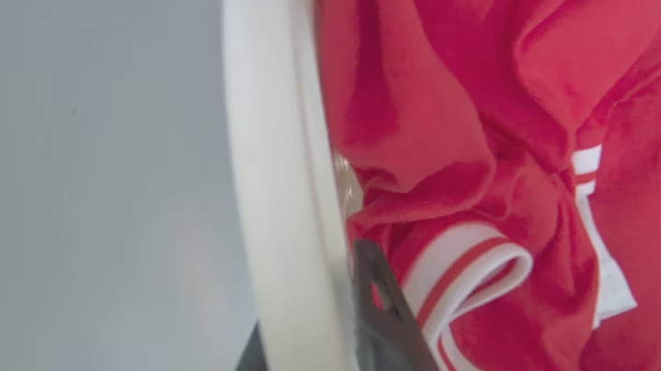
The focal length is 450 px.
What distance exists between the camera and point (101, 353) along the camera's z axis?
241 mm

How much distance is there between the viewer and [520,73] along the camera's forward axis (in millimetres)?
113

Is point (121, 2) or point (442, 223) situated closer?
point (442, 223)

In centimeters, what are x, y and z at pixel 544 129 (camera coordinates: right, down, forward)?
(5.8, -1.5, 12.0)

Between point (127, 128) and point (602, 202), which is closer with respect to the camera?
point (602, 202)

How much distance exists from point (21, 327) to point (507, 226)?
0.253 m

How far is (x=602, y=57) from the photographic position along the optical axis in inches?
4.55

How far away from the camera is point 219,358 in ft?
0.787

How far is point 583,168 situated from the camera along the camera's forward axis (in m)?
0.142

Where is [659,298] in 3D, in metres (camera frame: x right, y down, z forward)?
(0.105, 0.036, 0.139)

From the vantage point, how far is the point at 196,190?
0.766 ft

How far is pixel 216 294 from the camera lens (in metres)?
0.237

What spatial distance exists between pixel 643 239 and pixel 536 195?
0.050m

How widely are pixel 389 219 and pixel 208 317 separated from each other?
167 mm

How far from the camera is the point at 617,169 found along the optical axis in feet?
0.461

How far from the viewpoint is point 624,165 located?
139mm

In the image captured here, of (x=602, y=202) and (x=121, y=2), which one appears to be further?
(x=121, y=2)

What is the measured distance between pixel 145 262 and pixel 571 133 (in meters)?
0.207

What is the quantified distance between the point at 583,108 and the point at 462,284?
63 mm

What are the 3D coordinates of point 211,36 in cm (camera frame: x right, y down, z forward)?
(-5.9, -7.5, 22.7)

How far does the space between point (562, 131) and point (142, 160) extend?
0.194 metres
